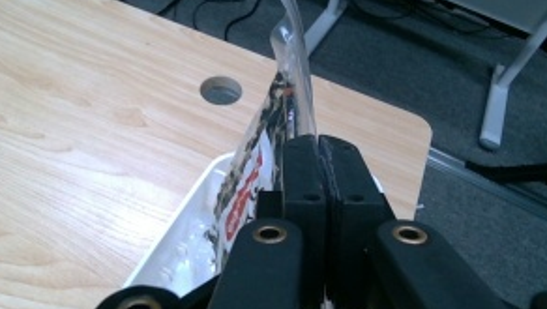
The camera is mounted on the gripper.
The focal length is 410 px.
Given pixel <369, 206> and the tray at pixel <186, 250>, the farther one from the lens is the tray at pixel <186, 250>.
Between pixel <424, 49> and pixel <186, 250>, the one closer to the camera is pixel <186, 250>.
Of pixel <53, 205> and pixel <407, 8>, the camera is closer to pixel <53, 205>.
